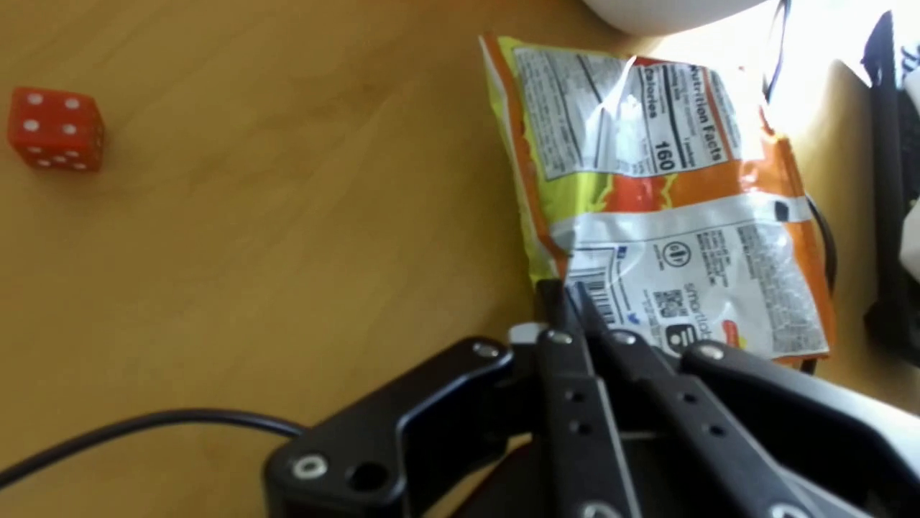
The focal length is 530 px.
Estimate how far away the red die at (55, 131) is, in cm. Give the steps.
Actual size ≈ 1.9 cm
Edge pixels: (53, 168), (59, 91)
Apparent size = √((59 - 53)² + (168 - 91)²) = 77 px
Distance = focal length × actual size / apparent size = 530 × 1.9 / 77 = 13.1 cm
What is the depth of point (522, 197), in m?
0.162
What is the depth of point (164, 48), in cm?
15.5
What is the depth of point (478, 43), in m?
0.204
